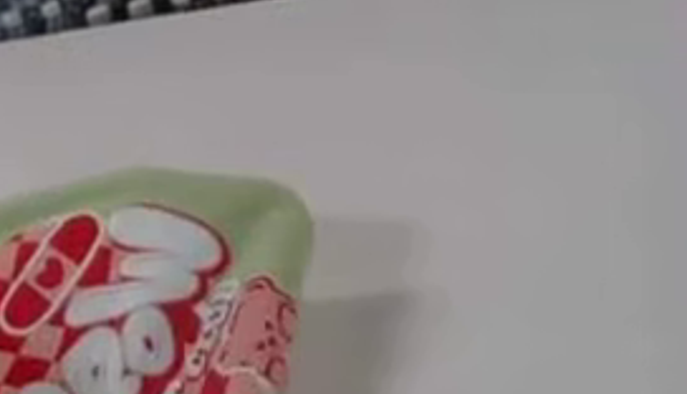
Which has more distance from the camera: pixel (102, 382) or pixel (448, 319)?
Pixel (448, 319).
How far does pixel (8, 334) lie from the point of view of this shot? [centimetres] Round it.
24 cm.
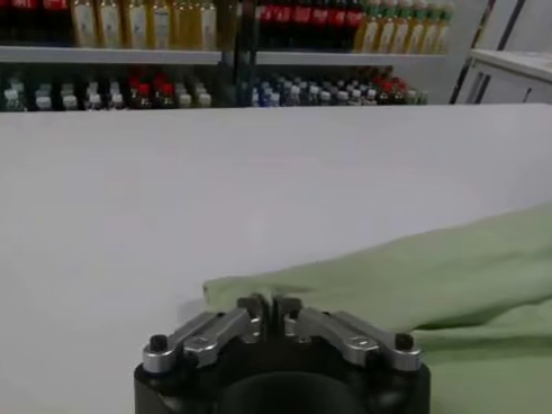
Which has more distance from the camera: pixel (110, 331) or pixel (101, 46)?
Pixel (101, 46).
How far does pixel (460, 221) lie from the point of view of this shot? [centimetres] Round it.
40 cm.
